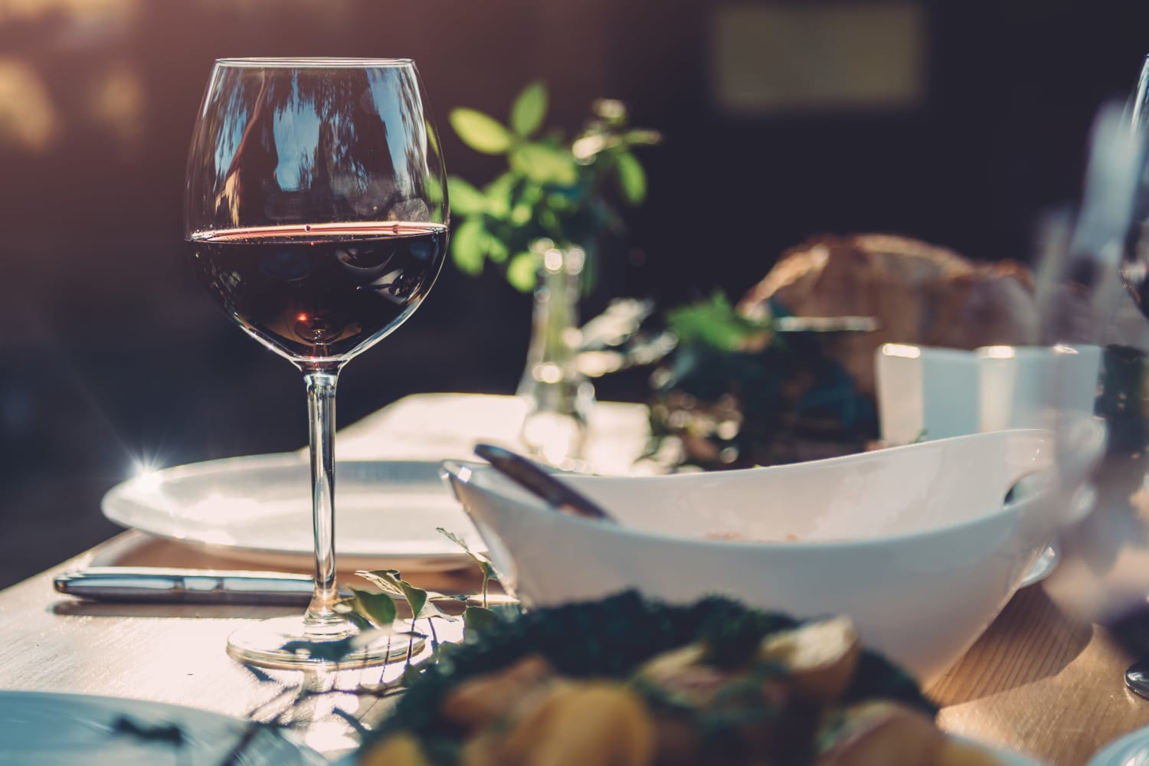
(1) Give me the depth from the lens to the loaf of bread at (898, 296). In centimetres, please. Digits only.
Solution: 117.7
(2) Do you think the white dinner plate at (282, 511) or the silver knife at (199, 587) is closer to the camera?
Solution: silver knife
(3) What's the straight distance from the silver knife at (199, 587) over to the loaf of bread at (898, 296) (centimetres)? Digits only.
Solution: 54.0
